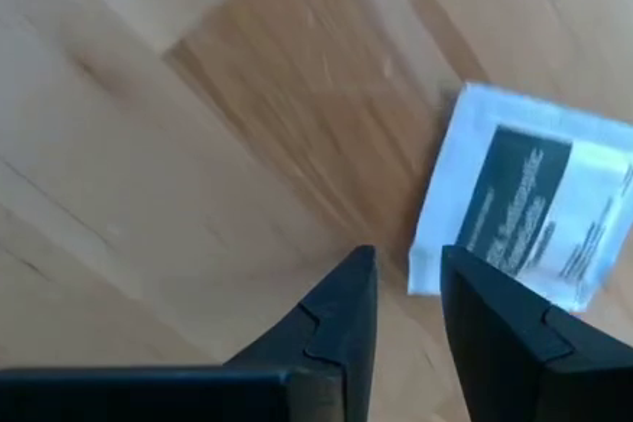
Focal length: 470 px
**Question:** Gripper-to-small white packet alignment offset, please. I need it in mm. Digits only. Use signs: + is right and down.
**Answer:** 32, -19

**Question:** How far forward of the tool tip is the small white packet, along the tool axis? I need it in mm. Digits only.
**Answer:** 12

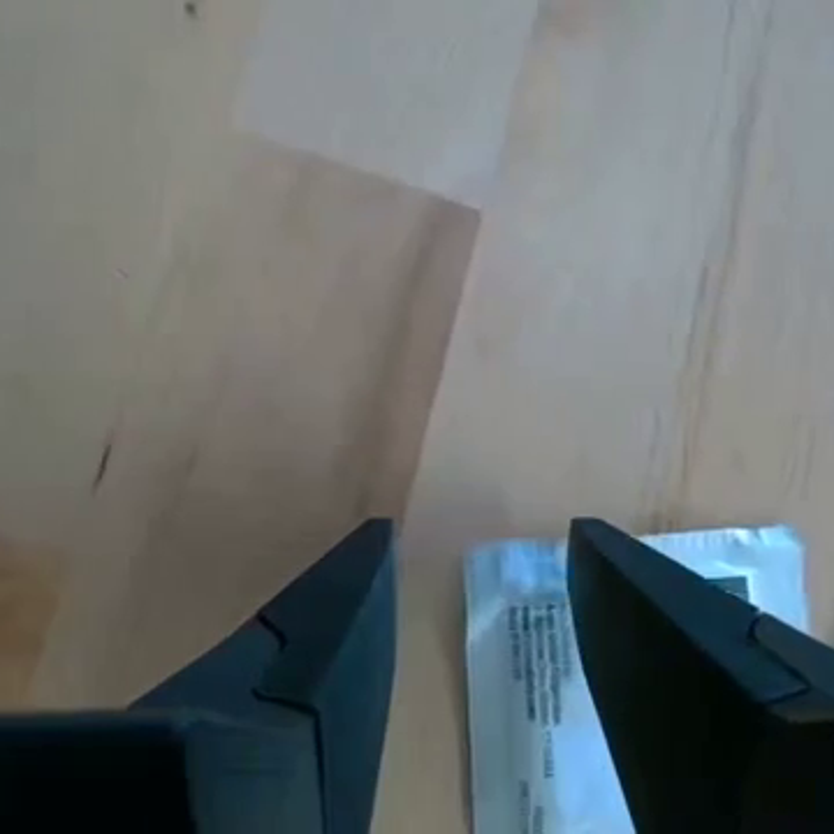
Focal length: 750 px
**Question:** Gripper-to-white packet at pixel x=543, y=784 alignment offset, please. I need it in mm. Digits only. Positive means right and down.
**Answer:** 8, 37

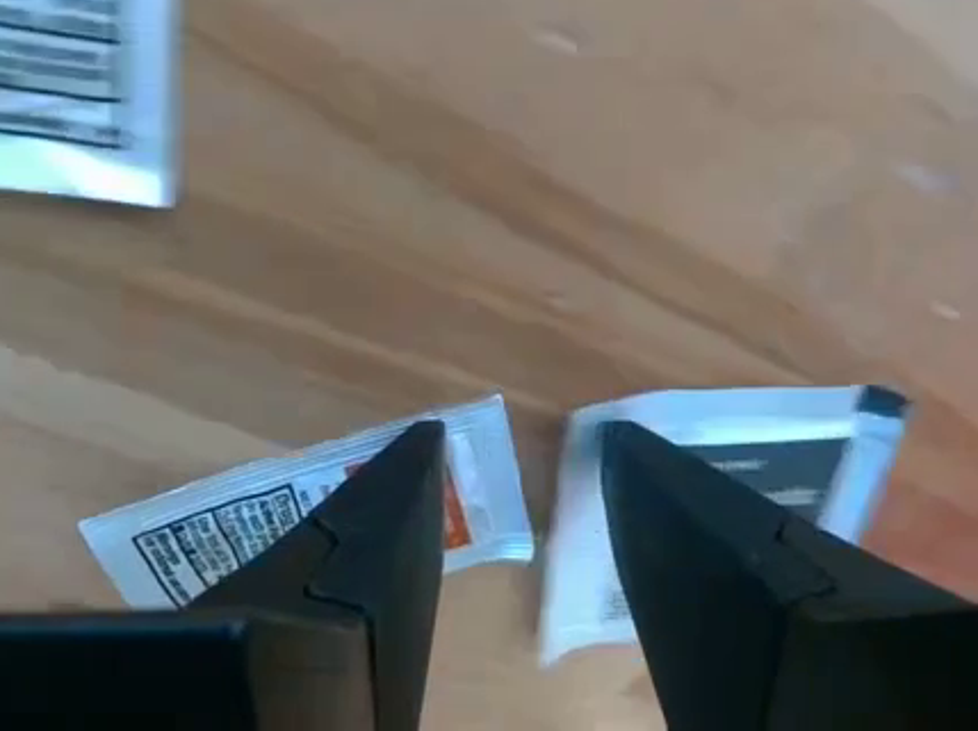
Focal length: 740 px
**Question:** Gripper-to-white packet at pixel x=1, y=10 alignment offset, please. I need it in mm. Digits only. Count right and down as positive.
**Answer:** -62, -60

